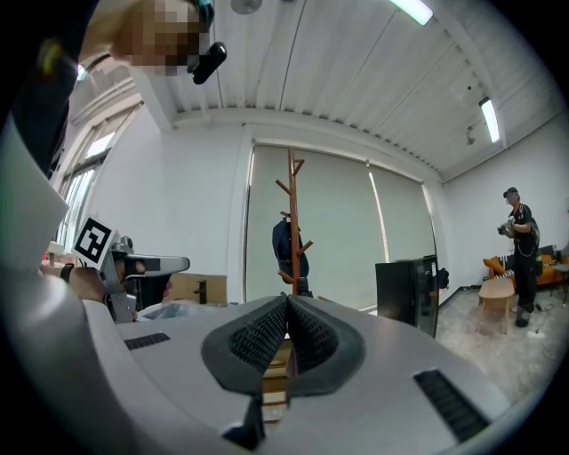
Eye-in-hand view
which is deeper the stand at pixel <292, 213> or the spot at <209, 192>
Answer in a sentence.
As for the stand at pixel <292, 213> and the spot at <209, 192>, the farther away is the spot at <209, 192>.
distance the stand at pixel <292, 213> and the spot at <209, 192>
Report lengths in cm. Answer in a sentence.
The straight-line distance between the stand at pixel <292, 213> and the spot at <209, 192> is 98.3 centimetres.
Estimate, in the real 3D scene, the distance from the spot at <378, 160> to the spot at <239, 247>. Report lengths in cm. Answer in a sentence.
A straight line from the spot at <378, 160> to the spot at <239, 247> would be 246.5 centimetres long.
Depth reading at the spot at <268, 206> in cm? Answer in a sentence.
The spot at <268, 206> sits 144.4 centimetres from the camera.
Tell me how far into the scene the spot at <166, 211> sits, measured from the camera. Report lengths in cm. Answer in a sentence.
The estimated depth of the spot at <166, 211> from the camera is 102.0 centimetres.
need distance the spot at <337, 234> to the spot at <166, 211>
Report lengths in cm. Answer in a sentence.
From the spot at <337, 234> to the spot at <166, 211> it is 181.7 centimetres.
